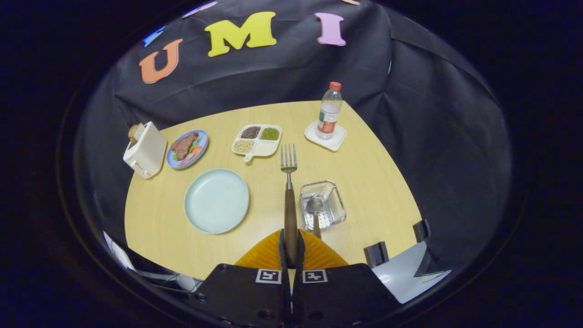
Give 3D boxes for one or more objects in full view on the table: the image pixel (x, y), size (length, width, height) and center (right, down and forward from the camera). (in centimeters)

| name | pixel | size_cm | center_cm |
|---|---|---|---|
| white divided dish | [261, 148] | [15.6, 15.0, 1.9] | [-12.0, -7.2, 48.3] |

